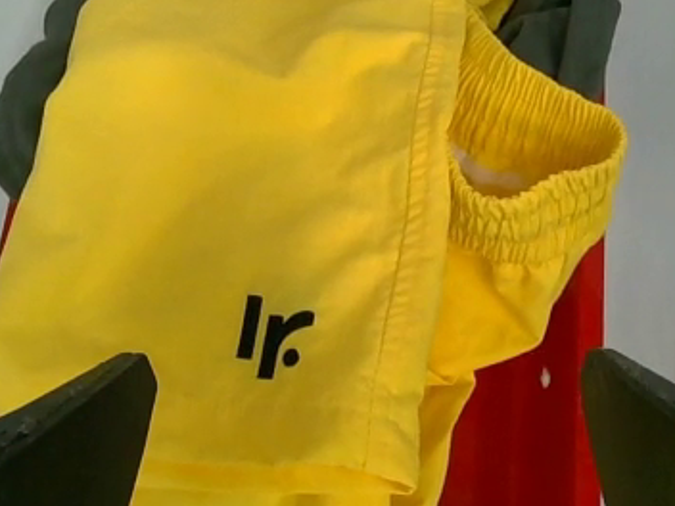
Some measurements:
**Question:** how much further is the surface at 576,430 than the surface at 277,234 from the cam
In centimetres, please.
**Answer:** About 5.0 cm.

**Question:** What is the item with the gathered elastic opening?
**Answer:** It is a yellow garment that looks like a pair of shorts.

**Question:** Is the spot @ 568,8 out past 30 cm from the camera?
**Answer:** Yes.

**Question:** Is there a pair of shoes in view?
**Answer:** No, there isn't.

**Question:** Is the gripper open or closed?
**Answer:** The gripper is open.

